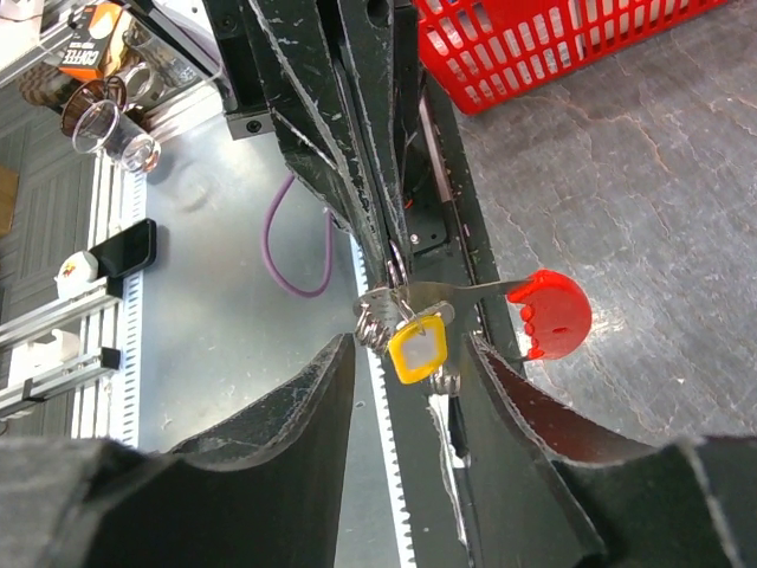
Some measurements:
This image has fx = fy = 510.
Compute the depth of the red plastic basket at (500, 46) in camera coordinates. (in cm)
49.1

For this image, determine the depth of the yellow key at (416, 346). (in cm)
17.4

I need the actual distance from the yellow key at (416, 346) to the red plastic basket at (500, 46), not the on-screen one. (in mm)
413

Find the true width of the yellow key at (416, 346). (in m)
0.020

